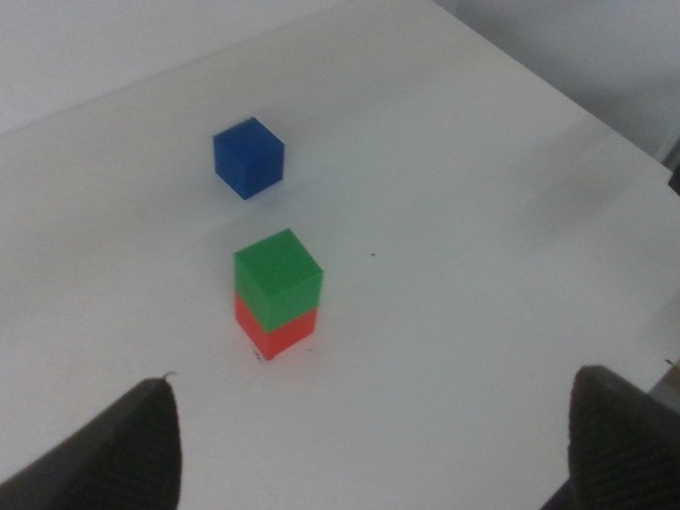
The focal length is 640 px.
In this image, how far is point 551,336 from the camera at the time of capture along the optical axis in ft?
1.893

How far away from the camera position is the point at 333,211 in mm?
644

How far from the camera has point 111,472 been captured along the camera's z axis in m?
0.091

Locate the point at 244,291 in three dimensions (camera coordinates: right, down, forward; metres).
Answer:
(-0.075, 0.029, 0.507)

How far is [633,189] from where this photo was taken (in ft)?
2.259

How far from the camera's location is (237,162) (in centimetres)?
61.4

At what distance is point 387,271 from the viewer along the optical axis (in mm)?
606

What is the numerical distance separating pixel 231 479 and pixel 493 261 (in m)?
0.314

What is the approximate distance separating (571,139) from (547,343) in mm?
272

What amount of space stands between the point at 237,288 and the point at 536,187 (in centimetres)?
34.8

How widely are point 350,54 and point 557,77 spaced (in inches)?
14.11

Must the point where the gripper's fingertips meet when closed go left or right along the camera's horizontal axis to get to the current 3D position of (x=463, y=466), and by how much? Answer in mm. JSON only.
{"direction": "right", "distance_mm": 90}

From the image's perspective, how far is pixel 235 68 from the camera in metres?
0.757

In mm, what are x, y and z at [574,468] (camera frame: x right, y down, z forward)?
(42, 38, 114)

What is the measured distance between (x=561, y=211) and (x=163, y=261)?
1.320ft

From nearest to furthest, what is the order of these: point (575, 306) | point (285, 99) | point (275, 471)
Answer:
point (275, 471), point (575, 306), point (285, 99)

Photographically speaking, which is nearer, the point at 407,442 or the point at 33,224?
the point at 407,442

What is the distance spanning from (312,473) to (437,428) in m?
0.107

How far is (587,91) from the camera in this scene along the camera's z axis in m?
0.917

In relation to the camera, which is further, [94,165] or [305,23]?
[305,23]

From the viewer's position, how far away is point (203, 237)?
2.019 feet

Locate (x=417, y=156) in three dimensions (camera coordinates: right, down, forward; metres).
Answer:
(0.084, -0.107, 0.695)

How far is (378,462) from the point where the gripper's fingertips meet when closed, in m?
0.406

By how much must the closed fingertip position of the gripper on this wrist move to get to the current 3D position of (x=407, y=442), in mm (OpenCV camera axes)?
(47, 121, 393)

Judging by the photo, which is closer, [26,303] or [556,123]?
[26,303]

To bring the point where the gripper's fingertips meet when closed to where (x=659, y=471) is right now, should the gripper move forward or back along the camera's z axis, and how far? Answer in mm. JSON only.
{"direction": "back", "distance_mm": 33}

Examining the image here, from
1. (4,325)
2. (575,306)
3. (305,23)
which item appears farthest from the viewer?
(305,23)
